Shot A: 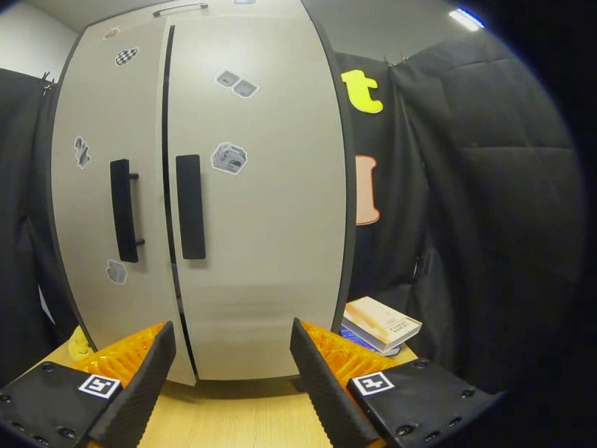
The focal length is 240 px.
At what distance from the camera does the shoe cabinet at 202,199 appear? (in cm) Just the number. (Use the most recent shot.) 24.2
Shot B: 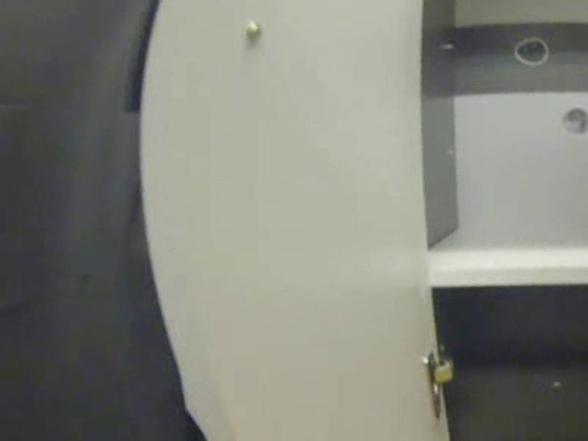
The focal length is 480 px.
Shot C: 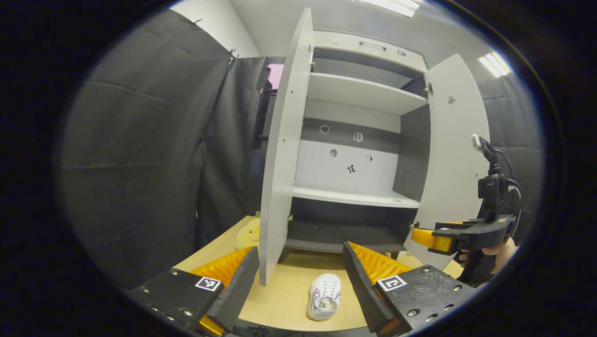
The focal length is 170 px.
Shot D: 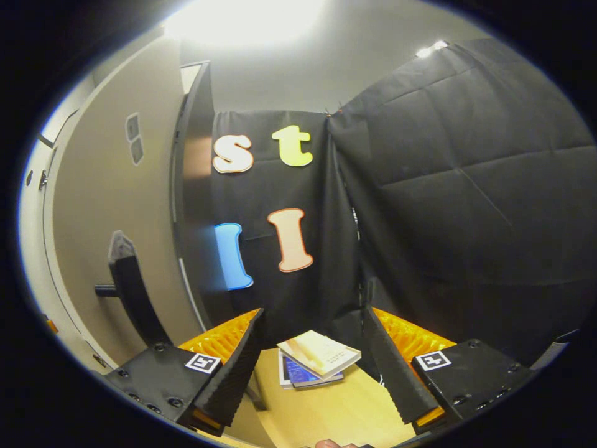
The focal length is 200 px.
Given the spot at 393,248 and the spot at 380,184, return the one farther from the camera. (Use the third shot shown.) spot at 380,184
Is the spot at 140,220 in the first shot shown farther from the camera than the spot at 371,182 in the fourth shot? Nope.
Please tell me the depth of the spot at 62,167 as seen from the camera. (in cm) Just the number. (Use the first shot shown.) 19.9
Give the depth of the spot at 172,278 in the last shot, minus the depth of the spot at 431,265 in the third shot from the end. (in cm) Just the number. -14.8
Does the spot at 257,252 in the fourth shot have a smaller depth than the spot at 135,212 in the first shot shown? Nope.
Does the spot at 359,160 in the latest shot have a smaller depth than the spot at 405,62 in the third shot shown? Nope.
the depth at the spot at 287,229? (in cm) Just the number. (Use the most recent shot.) 87.4
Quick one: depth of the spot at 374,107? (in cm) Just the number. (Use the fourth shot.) 64.8
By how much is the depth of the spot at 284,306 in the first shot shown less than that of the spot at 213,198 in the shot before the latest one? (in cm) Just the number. 64.0
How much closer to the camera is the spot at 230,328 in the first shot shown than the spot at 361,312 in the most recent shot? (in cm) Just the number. 54.9
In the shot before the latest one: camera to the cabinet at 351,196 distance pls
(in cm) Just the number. 53.3
